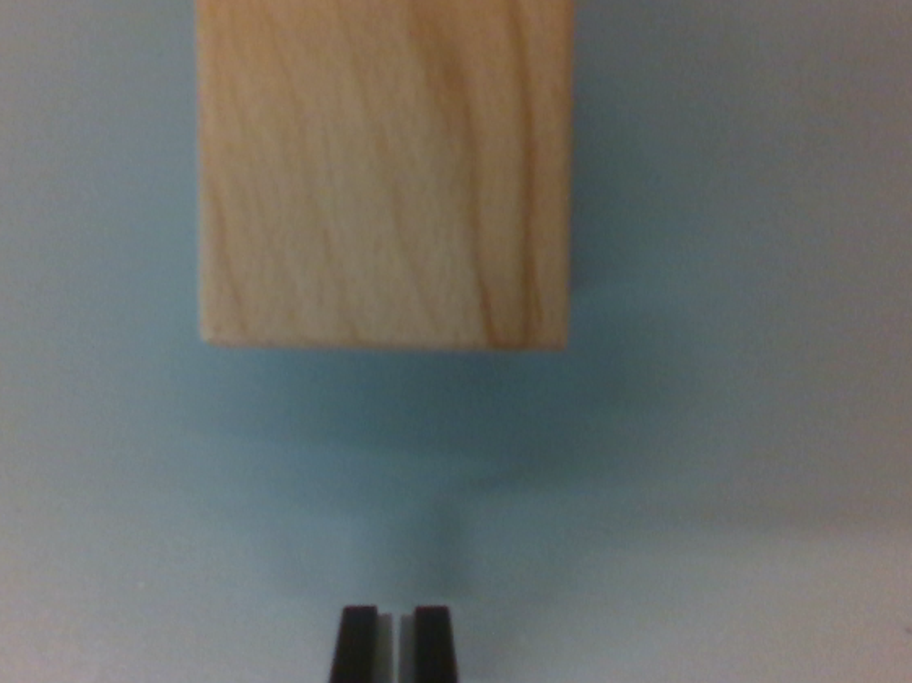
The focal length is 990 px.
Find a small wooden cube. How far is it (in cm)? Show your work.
Location: (386, 106)
Edges: (200, 159), (568, 159)
Span in the image = 568 − 200 = 368 px
Real span ≈ 4.3 cm
Depth = focal length × real span ÷ span in the image = 990 × 4.3 ÷ 368 = 11.6 cm
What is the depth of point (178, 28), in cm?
15.8
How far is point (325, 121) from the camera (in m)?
0.115
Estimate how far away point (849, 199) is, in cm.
15.9
